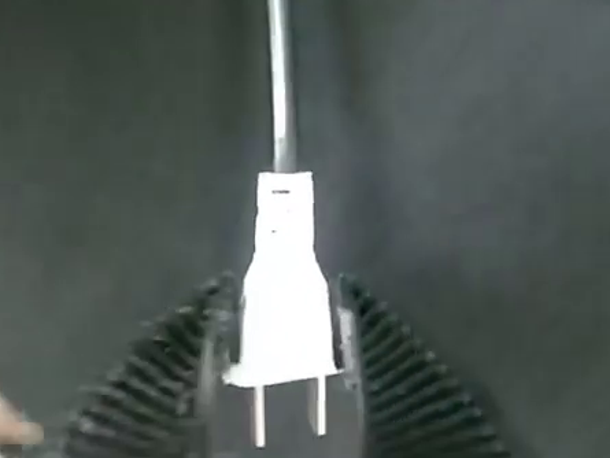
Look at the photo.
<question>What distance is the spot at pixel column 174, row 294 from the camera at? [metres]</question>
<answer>Approx. 0.185 m.</answer>
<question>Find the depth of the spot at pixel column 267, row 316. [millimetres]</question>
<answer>Approx. 124 mm.</answer>
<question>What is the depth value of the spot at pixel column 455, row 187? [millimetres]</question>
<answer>Approx. 167 mm.</answer>
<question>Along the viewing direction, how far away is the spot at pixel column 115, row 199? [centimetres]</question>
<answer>Approx. 17.1 cm.</answer>
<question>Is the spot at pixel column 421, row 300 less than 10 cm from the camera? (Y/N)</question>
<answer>N.</answer>
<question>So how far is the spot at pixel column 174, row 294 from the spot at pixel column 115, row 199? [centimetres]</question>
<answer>Approx. 3.4 cm.</answer>
